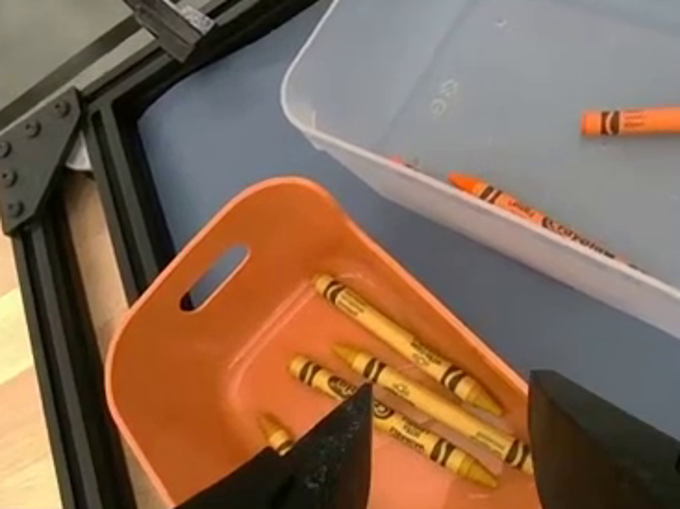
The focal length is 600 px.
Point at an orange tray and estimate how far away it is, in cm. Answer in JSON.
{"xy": [199, 378], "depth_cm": 24.1}
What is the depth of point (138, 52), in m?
0.31
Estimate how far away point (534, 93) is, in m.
0.25
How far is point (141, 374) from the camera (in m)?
0.22
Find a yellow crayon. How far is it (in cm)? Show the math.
Pixel: (340, 295)
Opposite edges: (316, 278), (502, 413)
Size in pixels = sqrt((502 - 316)^2 + (413 - 278)^2) = 230 px
Actual size ≈ 9.2 cm
Distance = focal length * actual size / size in pixels = 600 * 9.2 / 230 = 24.0 cm
